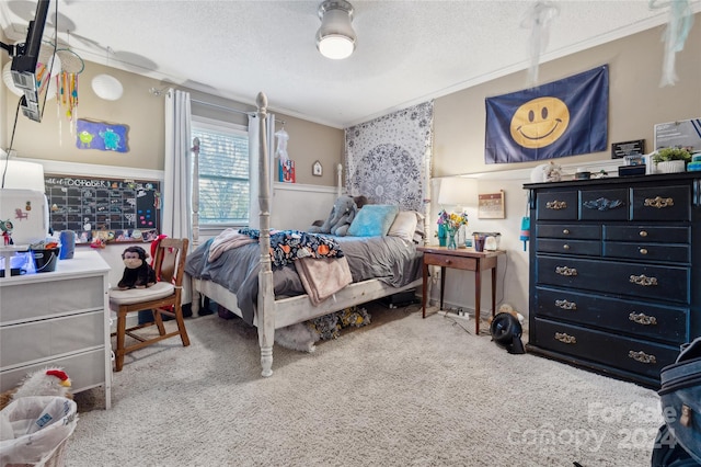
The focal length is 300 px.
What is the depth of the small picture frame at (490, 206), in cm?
306.2
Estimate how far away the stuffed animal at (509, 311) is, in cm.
277.5
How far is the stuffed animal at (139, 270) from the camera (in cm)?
224.0
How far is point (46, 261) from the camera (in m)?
1.435
